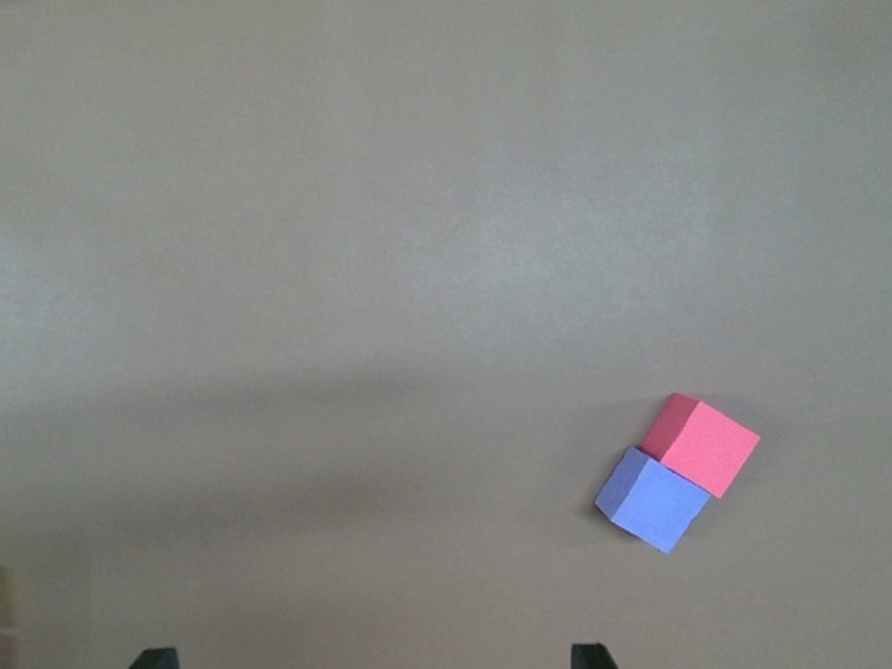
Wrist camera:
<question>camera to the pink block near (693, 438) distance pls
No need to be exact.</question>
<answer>21 inches</answer>
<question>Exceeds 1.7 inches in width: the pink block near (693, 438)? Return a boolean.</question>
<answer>True</answer>
